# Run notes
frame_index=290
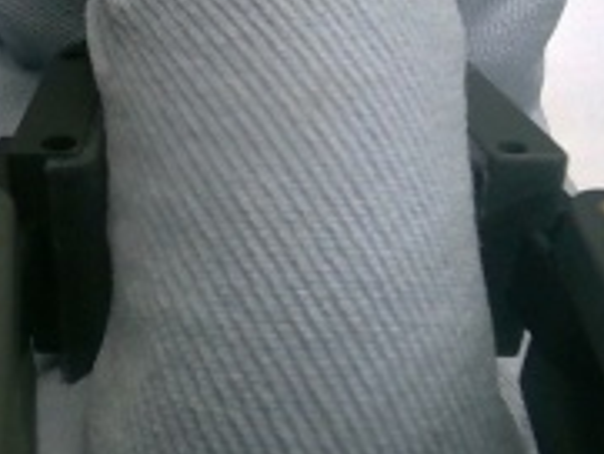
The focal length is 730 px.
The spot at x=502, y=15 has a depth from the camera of 120 millimeters.
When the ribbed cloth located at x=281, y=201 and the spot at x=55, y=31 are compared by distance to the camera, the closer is the ribbed cloth located at x=281, y=201.
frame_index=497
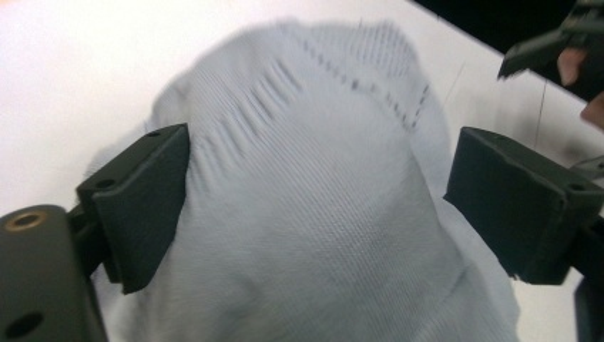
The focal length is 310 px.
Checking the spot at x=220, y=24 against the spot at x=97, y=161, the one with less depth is the spot at x=97, y=161.
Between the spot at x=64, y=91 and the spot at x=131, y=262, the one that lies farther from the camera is the spot at x=64, y=91.
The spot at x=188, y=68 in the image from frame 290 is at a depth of 75 millimeters.
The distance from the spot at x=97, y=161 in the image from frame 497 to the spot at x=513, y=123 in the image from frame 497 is 343 millimeters.
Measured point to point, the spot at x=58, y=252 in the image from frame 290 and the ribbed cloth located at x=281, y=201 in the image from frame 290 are 28 millimeters apart.
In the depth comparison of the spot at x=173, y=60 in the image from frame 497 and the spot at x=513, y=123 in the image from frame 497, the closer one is the spot at x=173, y=60 in the image from frame 497.
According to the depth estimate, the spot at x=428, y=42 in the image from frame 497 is 338 millimeters from the camera.
